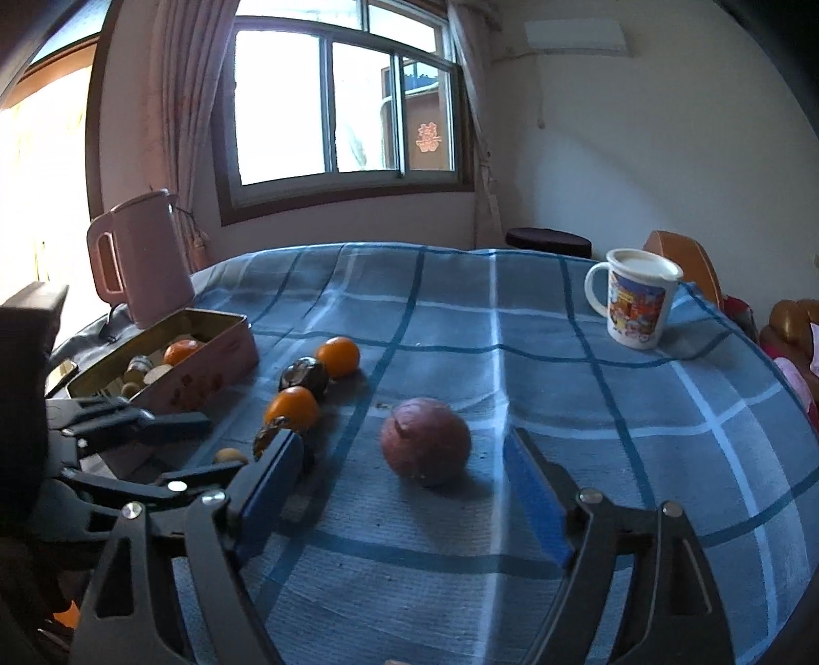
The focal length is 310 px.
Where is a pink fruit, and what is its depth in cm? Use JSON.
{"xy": [425, 439], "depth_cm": 15.1}
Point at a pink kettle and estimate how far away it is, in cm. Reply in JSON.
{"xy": [137, 262], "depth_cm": 36.9}
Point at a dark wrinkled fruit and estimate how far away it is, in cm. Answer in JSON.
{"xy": [308, 372], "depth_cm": 23.5}
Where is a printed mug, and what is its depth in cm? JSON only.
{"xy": [644, 280], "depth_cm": 24.2}
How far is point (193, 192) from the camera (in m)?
0.858
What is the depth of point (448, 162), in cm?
206.3
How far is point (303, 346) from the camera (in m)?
0.320
